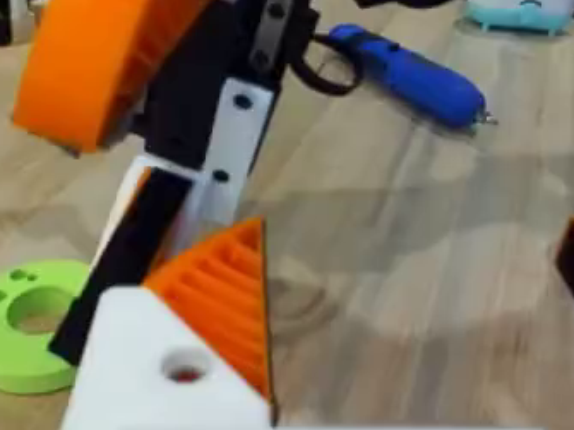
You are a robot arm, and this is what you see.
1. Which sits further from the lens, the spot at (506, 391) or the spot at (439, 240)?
The spot at (439, 240)
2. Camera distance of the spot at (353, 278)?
0.417 metres
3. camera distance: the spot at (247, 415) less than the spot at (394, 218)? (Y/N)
Y
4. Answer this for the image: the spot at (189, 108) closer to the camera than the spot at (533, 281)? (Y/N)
Y
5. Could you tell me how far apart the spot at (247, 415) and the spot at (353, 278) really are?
0.313 metres
